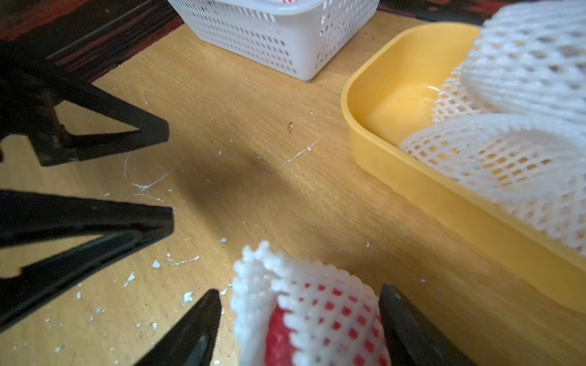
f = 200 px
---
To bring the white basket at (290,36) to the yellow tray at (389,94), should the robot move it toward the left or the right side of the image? right
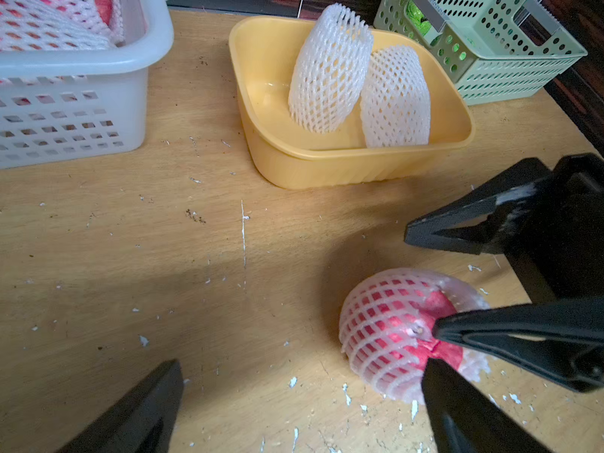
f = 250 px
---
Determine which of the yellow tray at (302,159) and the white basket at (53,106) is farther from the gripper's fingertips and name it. white basket
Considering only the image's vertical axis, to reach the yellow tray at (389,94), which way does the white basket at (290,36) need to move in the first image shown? down
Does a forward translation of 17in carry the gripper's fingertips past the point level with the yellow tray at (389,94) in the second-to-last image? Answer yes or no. Yes.
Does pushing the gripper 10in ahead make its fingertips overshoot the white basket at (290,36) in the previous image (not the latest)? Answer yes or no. Yes.
